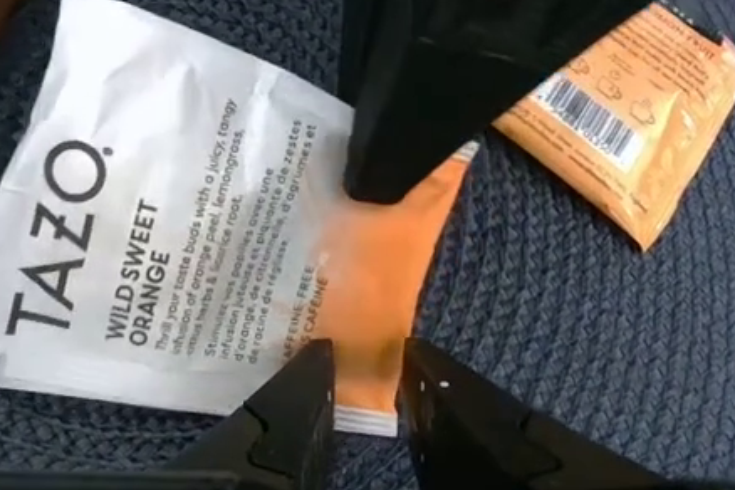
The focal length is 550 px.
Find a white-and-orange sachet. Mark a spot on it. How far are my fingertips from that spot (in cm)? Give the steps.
Where the fingertips would meet: pixel (352, 364), depth ≈ 11.0 cm
White-and-orange sachet: pixel (165, 232), depth ≈ 10.4 cm
Ahead = object depth − fingertip depth = 10.4 − 11.0 = -0.6 cm
Right of the fingertips ≈ -3.6 cm
Down from the fingertips ≈ -2.6 cm
Total distance = √(ahead² + right² + down²) = √((-0.6)² + (-3.6)² + (-2.6)²) = 4.5 cm
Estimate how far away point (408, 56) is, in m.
0.080
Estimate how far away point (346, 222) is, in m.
0.114
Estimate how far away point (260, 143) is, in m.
0.107
